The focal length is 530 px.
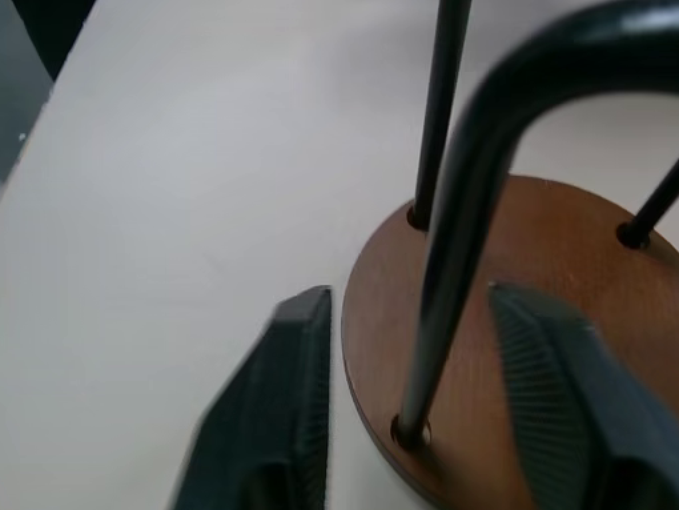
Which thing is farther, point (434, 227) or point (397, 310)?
point (397, 310)

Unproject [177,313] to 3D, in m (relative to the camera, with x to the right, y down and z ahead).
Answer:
(-0.043, 0.016, 0.142)

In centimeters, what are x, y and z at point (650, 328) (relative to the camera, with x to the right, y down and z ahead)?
(8.1, 1.9, 13.4)

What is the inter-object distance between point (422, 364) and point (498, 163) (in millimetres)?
42

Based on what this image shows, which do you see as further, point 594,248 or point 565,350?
point 594,248

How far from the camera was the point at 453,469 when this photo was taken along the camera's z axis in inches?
4.46

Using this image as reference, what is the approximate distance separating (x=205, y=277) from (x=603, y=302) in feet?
0.352

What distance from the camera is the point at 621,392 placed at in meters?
0.063

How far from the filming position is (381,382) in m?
0.124

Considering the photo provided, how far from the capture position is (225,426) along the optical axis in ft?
0.215

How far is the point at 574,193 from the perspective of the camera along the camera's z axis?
15.6 cm

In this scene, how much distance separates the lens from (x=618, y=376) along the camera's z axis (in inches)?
2.59

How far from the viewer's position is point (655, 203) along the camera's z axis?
0.138m

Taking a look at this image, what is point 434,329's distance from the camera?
7.5 centimetres

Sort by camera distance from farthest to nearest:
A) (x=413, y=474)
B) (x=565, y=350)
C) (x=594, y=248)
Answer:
(x=594, y=248)
(x=413, y=474)
(x=565, y=350)

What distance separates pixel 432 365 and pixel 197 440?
0.038 m

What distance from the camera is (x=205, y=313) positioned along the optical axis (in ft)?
0.465

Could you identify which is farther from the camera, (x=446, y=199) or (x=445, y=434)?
(x=445, y=434)

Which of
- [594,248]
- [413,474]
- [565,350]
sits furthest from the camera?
[594,248]

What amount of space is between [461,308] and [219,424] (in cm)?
3.5

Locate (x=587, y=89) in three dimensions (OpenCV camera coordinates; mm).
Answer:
(24, -16, 50)

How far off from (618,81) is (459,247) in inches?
0.94

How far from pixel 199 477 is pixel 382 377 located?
6.9cm
